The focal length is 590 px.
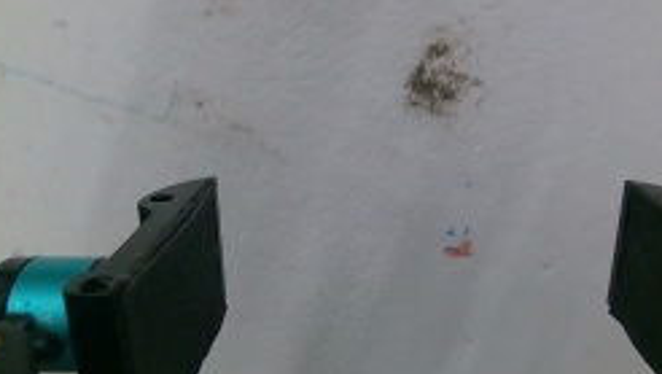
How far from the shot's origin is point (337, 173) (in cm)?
18.7

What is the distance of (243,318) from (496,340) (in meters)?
0.084

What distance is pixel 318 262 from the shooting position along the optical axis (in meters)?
0.192

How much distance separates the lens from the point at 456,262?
0.609 ft

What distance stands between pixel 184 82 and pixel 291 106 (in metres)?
0.036

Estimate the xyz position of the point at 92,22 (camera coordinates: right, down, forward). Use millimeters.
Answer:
(-76, -53, 192)

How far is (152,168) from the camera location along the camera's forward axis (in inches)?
7.69

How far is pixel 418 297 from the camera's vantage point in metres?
0.189

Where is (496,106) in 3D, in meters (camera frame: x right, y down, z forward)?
(0.051, -0.025, 0.177)

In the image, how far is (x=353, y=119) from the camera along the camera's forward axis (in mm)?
184

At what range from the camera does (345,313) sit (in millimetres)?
193

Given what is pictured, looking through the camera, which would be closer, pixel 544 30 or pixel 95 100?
pixel 544 30

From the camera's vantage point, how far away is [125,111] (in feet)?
0.637

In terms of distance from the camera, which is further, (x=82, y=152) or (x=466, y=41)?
(x=82, y=152)

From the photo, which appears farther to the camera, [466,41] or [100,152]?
[100,152]

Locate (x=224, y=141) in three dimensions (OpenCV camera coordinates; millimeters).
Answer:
(-34, -15, 191)

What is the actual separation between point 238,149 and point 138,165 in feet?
0.112

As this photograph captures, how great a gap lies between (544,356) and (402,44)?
0.110 m

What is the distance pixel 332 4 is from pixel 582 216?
10.2cm

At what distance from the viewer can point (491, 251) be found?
0.184 metres

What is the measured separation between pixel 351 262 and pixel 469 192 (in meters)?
0.044
